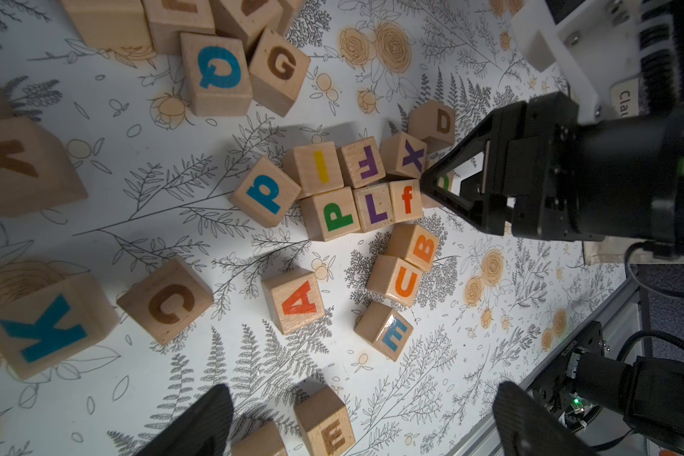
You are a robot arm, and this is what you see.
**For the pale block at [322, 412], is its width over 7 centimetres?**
Nope

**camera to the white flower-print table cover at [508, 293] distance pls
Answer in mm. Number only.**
333

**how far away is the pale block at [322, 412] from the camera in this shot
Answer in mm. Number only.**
188

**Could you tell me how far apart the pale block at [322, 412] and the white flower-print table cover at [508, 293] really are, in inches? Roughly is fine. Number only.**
10

